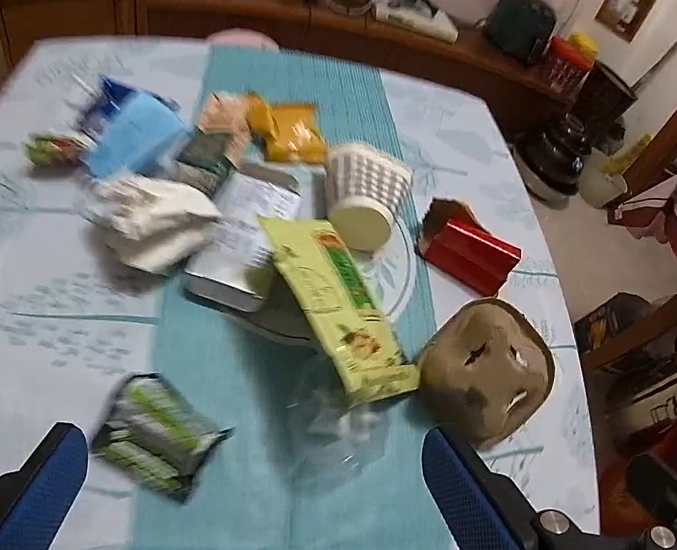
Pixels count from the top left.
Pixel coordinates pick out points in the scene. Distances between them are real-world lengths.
Between the spot at pixel (541, 484) and the spot at pixel (515, 67), the distance is 171.4 cm.
Between the spot at pixel (226, 191) and the spot at pixel (361, 173), the distance is 11.5 cm.
A string stretched from the spot at pixel (568, 512) to the spot at pixel (251, 366) would measure 31.6 cm.
The distance between the lens and the spot at pixel (515, 67) is 157.3 cm.
Of the spot at pixel (251, 366) and the spot at pixel (361, 173), nearest the camera position is the spot at pixel (251, 366).
The spot at pixel (247, 167) lies at roughly 37.4 cm from the camera.
The distance between the lens and the spot at pixel (541, 484) is 32.5 cm.
